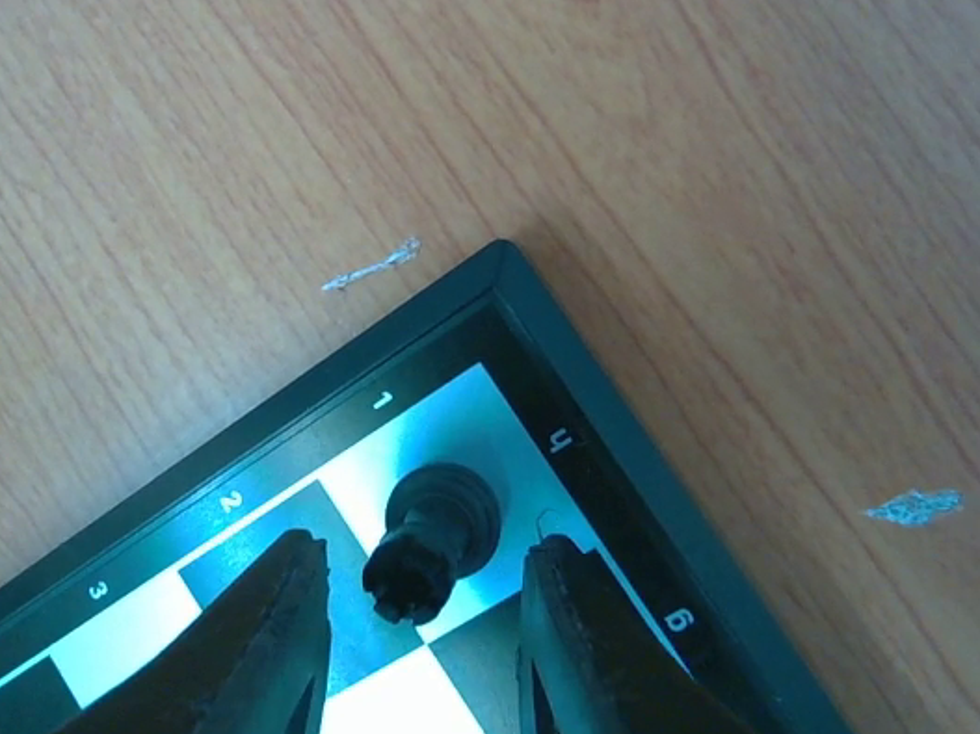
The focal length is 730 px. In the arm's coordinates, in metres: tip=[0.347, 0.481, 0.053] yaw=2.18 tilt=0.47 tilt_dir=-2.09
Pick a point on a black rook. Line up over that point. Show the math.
Black rook: pixel (432, 541)
Going straight down, the gripper lands at: (431, 572)
Gap right in the image ~ 0.002 m
Gap up in the image ~ 0.006 m
Image right, in the arm's axes = (cos(yaw), sin(yaw)) = (cos(2.18), sin(2.18)) = (-0.572, 0.820)
Image up, in the arm's axes = (-sin(yaw), cos(yaw)) = (-0.820, -0.572)
Move = gap right * image right + gap up * image up = 0.002 * (-0.572, 0.820) + 0.006 * (-0.820, -0.572) = (-0.006, -0.002) m
New position = tip + move = (0.347, 0.481) + (-0.006, -0.002) = (0.341, 0.479) m
Distance to move = sqrt((-0.006)**2 + (-0.002)**2) = 0.006 m
Lined up already (within 0.02 m)? 0.006 < 0.02, so yes
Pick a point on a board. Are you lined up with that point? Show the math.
Board: pixel (609, 411)
Going straight down, the gripper lands at: (431, 572)
Gap right in the image ~ 0.023 m
Gap up in the image ~ 0.019 m
Image right, in the arm's axes = (cos(yaw), sin(yaw)) = (cos(2.18), sin(2.18)) = (-0.572, 0.820)
Image up, in the arm's axes = (-sin(yaw), cos(yaw)) = (-0.820, -0.572)
Move = gap right * image right + gap up * image up = 0.023 * (-0.572, 0.820) + 0.019 * (-0.820, -0.572) = (-0.029, 0.008) m
New position = tip + move = (0.347, 0.481) + (-0.029, 0.008) = (0.318, 0.489) m
Distance to move = sqrt((-0.029)**2 + 0.008**2) = 0.030 m
Lined up (within 0.02 m)? 0.030 >= 0.02, so no
